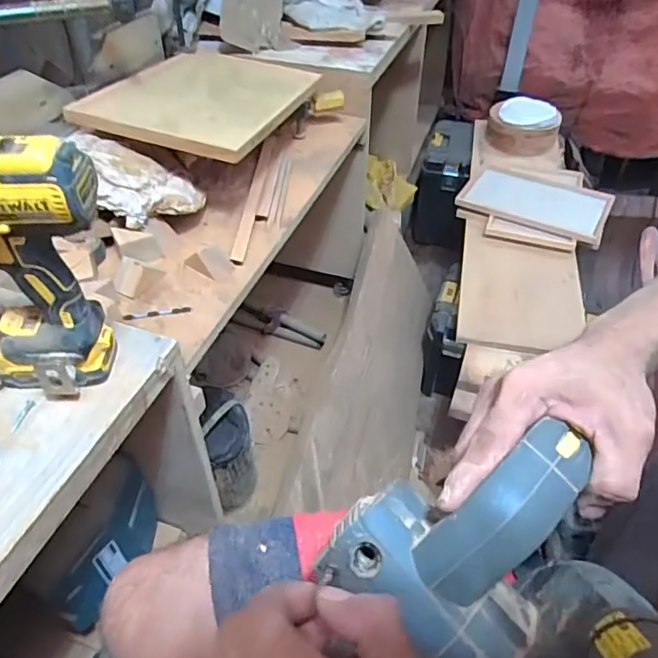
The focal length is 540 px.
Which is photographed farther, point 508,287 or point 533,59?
point 533,59

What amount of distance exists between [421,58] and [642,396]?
1.494m

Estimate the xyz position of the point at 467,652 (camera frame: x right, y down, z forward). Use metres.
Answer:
(0.070, 0.162, 0.268)

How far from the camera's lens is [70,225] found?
42.1 cm

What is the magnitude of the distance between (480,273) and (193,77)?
85.2cm

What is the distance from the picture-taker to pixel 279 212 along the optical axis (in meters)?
0.933

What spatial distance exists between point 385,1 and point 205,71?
822 millimetres

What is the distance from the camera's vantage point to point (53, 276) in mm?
465

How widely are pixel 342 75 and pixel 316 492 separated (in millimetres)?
851

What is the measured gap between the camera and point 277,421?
4.104ft

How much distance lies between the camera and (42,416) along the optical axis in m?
0.511

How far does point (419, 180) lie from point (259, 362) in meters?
0.953

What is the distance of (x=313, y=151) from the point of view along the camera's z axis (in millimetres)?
1118

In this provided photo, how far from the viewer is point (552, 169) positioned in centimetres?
182.2

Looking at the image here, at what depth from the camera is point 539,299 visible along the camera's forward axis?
1.364m

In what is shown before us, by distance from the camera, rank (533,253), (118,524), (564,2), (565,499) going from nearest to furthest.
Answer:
(565,499)
(118,524)
(533,253)
(564,2)

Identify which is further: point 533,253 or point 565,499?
point 533,253

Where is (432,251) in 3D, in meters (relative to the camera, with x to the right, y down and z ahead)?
(0.379, -0.282, 1.965)

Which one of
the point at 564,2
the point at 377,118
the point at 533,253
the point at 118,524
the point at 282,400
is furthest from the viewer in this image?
the point at 564,2

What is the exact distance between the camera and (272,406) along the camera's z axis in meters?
1.281

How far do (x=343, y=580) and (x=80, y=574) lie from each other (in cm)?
58.1

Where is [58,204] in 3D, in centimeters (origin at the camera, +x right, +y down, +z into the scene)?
(-20.0, -9.2, 39.7)

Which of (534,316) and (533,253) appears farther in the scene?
(533,253)
